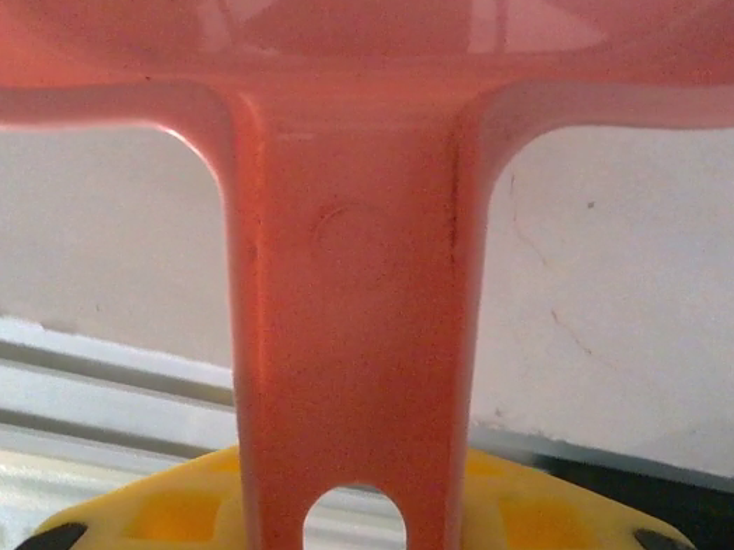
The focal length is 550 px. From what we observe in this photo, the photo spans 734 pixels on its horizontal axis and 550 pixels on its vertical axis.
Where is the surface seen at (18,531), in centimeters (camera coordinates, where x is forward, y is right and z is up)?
(19.9, -12.9, -9.5)

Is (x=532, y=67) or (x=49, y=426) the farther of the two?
(x=49, y=426)

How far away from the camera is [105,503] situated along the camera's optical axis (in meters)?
0.070

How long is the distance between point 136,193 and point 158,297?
30 mm

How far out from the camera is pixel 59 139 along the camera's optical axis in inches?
4.57

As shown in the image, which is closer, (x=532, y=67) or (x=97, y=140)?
(x=532, y=67)

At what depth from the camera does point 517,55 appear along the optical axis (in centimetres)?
9.8

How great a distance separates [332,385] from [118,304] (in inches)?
3.99

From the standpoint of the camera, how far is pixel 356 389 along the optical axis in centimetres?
6.2

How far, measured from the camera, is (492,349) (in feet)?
0.513

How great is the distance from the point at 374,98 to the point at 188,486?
0.056 metres

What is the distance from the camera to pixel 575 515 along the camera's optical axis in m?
0.072

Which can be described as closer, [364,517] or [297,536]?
[297,536]

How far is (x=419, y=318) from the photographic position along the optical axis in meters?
0.061

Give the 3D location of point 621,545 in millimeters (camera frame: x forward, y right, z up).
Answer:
(64, 29, -31)

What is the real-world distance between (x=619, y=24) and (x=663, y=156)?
0.040 meters

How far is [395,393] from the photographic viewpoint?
0.204 feet
